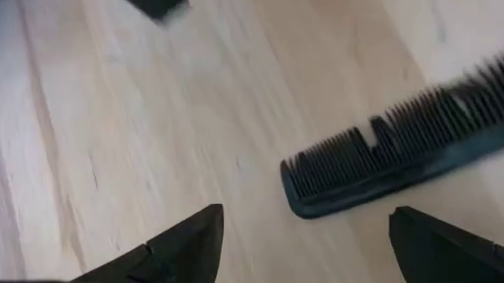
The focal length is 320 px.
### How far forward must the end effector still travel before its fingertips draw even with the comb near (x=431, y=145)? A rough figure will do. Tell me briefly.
Roughly 1 cm ahead of the tips.

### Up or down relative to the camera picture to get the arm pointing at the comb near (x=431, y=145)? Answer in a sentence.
I'd say up.

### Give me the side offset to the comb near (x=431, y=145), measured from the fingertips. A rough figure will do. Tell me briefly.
Something like 4 cm to the right.

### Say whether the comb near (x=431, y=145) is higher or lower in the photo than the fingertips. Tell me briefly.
In the photo, the comb near (x=431, y=145) appears higher than the fingertips.

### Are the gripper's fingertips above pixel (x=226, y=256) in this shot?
Yes.

